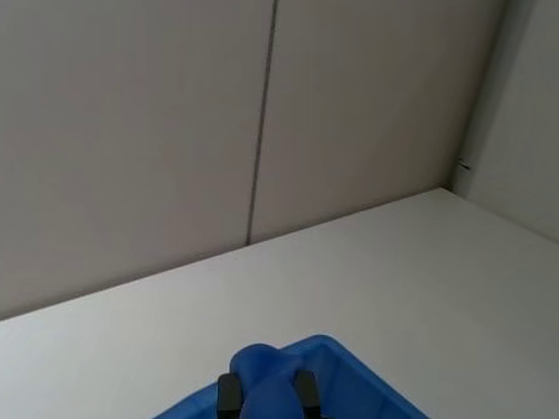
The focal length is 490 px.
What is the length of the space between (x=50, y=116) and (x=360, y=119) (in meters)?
0.398

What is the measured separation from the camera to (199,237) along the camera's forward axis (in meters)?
0.566

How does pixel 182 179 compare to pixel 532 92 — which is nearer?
pixel 182 179

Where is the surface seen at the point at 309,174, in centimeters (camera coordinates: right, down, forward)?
(3.8, -4.5, 64.2)

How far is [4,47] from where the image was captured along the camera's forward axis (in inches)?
13.97

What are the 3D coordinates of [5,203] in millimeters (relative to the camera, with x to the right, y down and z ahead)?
(-237, -5, 404)

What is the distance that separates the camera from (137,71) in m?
0.432

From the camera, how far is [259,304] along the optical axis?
515mm

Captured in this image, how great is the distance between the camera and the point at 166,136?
48.0cm

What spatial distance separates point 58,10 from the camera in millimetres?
369

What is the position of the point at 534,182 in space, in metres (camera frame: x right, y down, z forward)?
(0.381, -0.040, 0.756)

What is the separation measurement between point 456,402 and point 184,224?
324 millimetres

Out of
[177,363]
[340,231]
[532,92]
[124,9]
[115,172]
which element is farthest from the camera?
[532,92]

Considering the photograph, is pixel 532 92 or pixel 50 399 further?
pixel 532 92

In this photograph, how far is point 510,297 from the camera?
0.601 metres

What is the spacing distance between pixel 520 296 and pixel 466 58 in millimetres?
357

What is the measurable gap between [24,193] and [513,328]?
52.0 cm

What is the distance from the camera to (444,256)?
2.180 feet

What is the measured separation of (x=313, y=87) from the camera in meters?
0.578

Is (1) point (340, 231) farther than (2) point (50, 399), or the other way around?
(1) point (340, 231)

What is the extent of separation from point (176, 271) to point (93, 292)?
3.64 inches

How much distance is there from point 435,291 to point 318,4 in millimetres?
352

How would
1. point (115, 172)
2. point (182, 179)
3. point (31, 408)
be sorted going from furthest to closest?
point (182, 179) > point (115, 172) > point (31, 408)
